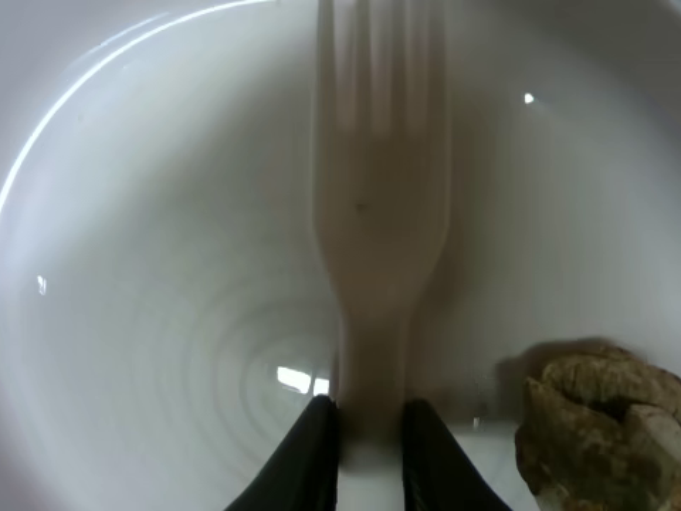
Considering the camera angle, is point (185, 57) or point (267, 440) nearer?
point (185, 57)

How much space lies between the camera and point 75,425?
0.119 metres

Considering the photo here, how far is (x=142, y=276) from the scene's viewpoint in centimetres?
10.5

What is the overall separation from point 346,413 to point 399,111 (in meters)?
0.061

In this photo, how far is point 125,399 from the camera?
0.375 ft

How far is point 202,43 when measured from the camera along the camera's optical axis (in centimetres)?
8.6

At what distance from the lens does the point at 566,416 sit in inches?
2.96

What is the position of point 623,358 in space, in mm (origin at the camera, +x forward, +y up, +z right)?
(79, -19, 51)

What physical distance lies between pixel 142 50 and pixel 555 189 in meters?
0.080

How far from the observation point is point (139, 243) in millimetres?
103

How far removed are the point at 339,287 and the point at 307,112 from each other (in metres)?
0.034

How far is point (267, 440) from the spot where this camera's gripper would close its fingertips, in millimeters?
28

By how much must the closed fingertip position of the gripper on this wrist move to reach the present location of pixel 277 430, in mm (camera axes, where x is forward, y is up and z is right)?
(13, -6, -20)

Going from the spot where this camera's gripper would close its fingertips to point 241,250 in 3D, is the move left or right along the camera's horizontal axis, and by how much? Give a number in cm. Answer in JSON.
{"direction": "left", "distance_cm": 2.6}

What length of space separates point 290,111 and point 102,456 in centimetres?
9.9

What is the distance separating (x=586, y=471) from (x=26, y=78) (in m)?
0.119

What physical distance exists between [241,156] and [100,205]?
0.033 m

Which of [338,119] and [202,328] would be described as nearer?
[338,119]

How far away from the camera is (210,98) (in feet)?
0.292

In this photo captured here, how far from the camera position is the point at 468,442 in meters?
0.096

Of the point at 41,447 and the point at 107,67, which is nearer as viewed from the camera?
the point at 107,67

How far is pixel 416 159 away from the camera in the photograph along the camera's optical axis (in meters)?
0.083

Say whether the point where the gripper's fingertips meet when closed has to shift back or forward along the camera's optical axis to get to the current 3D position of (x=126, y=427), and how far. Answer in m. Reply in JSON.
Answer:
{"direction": "forward", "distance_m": 0.021}

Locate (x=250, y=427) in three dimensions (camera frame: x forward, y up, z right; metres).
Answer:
(0.109, -0.040, -0.021)

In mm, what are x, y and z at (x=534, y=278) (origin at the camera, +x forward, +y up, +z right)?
(84, -4, 36)
